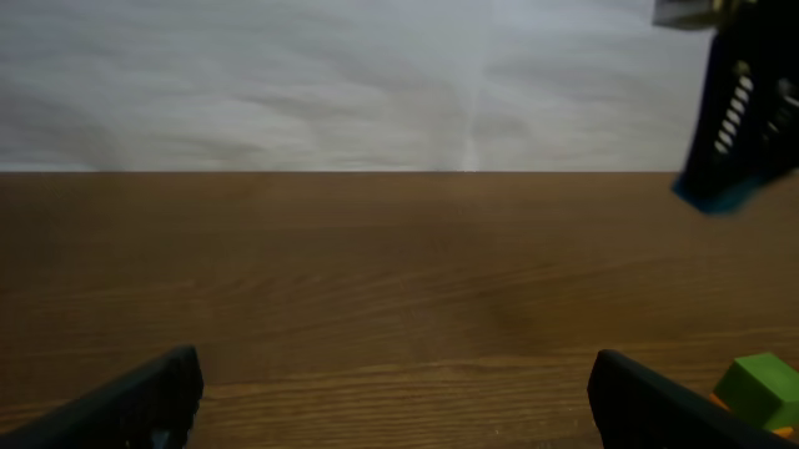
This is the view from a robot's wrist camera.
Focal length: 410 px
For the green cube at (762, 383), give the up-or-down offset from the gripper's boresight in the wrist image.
0.096 meters down
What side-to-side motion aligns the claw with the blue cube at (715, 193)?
0.161 meters right
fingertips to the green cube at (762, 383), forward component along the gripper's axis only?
0.096 meters
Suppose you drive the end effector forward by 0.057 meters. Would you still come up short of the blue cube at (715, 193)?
Yes
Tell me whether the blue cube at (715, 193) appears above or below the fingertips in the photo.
Above
